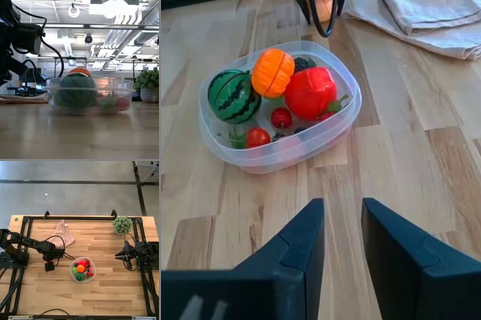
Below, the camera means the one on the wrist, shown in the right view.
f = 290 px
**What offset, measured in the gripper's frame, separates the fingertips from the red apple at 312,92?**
1.9 centimetres left, 1.8 centimetres up and 20.3 centimetres forward.

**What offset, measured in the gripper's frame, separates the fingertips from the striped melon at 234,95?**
10.0 centimetres left, 1.5 centimetres up and 20.9 centimetres forward.

